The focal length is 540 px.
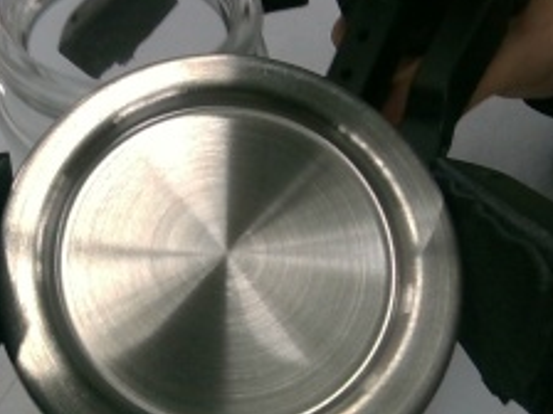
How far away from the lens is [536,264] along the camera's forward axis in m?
0.08

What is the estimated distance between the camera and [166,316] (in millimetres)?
79

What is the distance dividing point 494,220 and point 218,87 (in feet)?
0.16

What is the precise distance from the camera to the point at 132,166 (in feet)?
0.28

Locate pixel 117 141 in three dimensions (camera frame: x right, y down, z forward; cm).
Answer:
(-2.7, -1.1, 8.7)

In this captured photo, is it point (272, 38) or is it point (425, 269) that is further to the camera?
point (272, 38)

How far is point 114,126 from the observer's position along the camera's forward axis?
8.7 centimetres

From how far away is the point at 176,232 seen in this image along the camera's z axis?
0.08 meters

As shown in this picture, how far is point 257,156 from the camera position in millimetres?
90

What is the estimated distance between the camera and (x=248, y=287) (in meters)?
0.08

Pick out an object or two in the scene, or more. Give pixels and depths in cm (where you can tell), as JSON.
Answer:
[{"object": "jar", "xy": [124, 18]}, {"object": "lid", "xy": [230, 277], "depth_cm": 8.3}]

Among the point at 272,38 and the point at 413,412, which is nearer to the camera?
the point at 413,412

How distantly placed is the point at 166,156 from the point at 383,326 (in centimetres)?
4.3

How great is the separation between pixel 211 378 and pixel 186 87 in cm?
4.8

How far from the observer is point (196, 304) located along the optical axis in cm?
8.1

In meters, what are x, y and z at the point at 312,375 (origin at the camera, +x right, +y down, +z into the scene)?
(0.005, 0.025, 0.080)

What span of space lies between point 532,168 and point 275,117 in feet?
0.87
